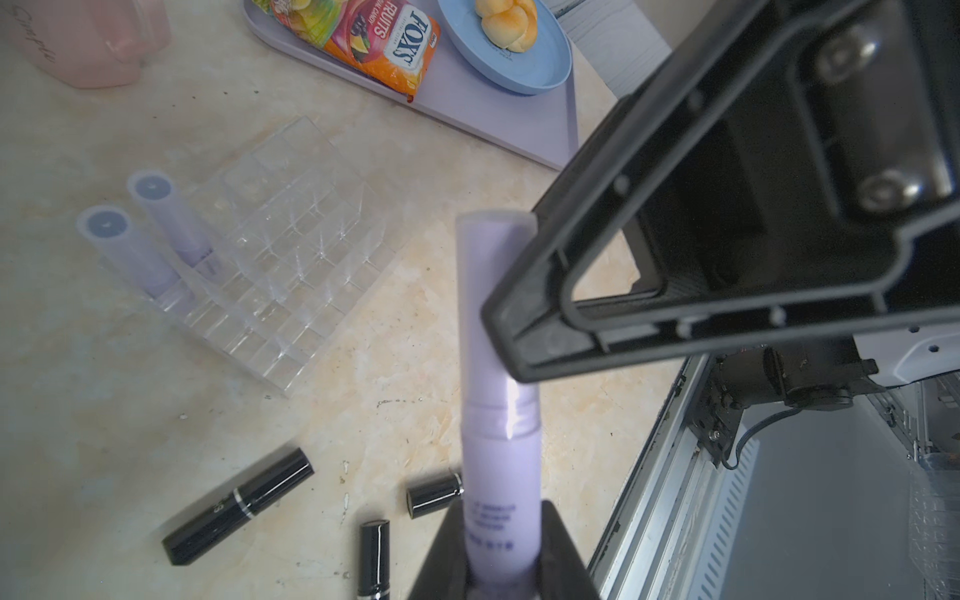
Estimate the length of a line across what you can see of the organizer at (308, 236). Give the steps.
Real size ≈ 17.9 cm
Opposite edges: (204, 339), (342, 157)
Size in pixels = √((342 − 204)² + (339 − 157)²) = 228 px
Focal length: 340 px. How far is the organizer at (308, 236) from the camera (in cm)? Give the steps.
Depth = focal length × real size / size in pixels = 340 × 17.9 / 228 = 26.7 cm
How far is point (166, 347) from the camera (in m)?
0.216
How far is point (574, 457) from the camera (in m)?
0.321
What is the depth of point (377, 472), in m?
0.246
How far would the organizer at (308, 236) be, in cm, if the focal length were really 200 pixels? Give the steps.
Depth = focal length × real size / size in pixels = 200 × 17.9 / 228 = 15.7 cm
